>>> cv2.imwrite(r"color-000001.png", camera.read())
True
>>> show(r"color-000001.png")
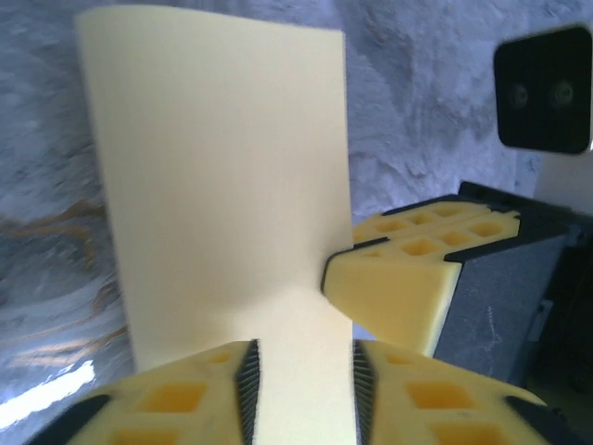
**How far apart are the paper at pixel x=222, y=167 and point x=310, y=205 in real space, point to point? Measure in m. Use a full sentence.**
Between the paper at pixel x=222, y=167 and point x=310, y=205, the distance is 0.030m.

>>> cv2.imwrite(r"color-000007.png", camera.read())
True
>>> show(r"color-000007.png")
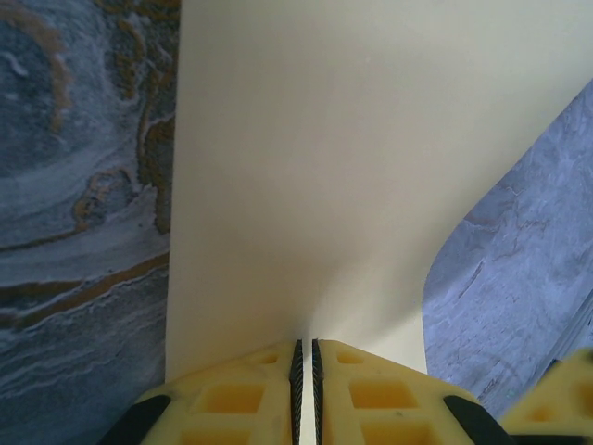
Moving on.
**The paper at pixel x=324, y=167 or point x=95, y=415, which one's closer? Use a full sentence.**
Of the paper at pixel x=324, y=167 and point x=95, y=415, the one nearer the lens is point x=95, y=415.

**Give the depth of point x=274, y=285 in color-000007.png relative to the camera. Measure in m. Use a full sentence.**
From the lens, point x=274, y=285 in color-000007.png is about 0.083m away.

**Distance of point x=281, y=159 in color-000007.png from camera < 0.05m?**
no

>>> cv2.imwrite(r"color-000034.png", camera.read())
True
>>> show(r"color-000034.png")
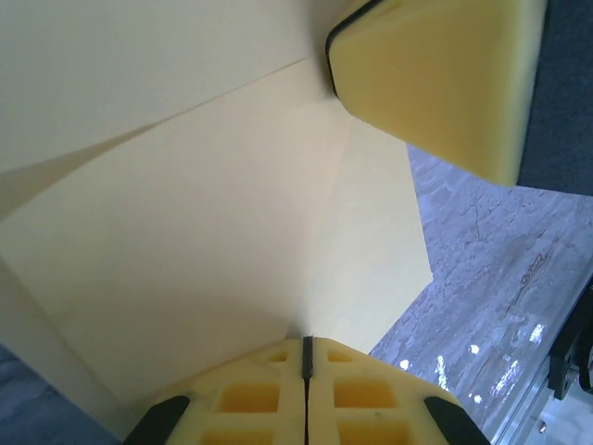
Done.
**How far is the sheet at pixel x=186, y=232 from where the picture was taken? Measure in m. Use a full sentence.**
The sheet at pixel x=186, y=232 appears at a camera distance of 0.067m.

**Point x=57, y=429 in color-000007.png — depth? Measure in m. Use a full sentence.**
Point x=57, y=429 in color-000007.png sits 0.058m from the camera.

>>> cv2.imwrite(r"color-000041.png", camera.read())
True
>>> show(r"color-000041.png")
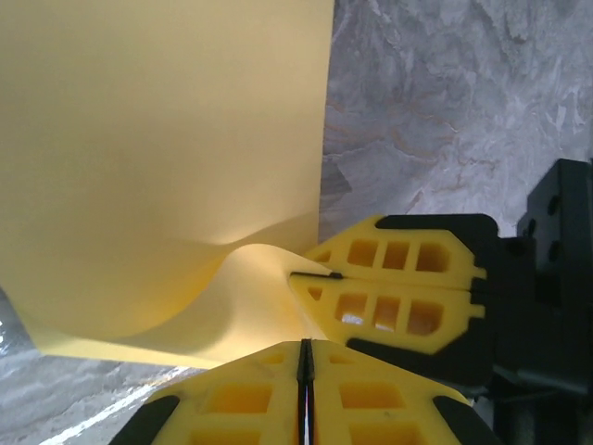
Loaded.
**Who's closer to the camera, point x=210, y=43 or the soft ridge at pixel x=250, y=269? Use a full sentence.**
Checking point x=210, y=43 against the soft ridge at pixel x=250, y=269, the one with less depth is point x=210, y=43.

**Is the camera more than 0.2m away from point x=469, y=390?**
no

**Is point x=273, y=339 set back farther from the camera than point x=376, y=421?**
yes

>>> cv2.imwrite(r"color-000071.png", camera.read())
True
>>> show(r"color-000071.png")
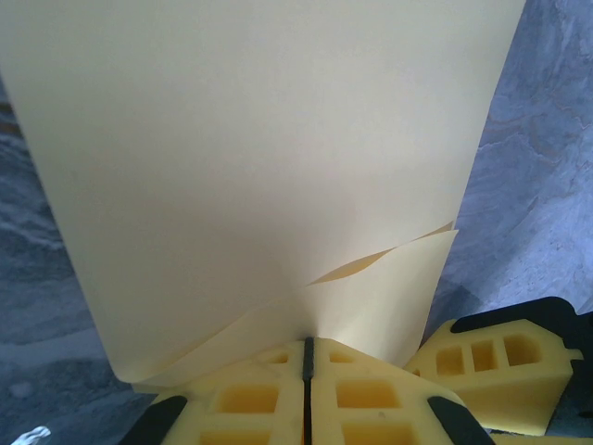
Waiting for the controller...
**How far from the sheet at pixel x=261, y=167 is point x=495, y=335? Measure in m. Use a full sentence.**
The distance of point x=495, y=335 from the sheet at pixel x=261, y=167 is about 0.107m.

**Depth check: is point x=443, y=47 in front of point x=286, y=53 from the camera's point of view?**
no

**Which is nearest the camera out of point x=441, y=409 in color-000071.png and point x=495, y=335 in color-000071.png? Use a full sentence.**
Depth-wise, of point x=441, y=409 in color-000071.png and point x=495, y=335 in color-000071.png, the nearer is point x=441, y=409 in color-000071.png.

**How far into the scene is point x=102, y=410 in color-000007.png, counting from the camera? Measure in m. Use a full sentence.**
Looking through the camera, point x=102, y=410 in color-000007.png is about 0.063m away.

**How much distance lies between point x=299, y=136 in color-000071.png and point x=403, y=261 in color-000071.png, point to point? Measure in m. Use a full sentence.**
Point x=299, y=136 in color-000071.png and point x=403, y=261 in color-000071.png sit about 0.056m from each other.

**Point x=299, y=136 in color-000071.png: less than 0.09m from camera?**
yes

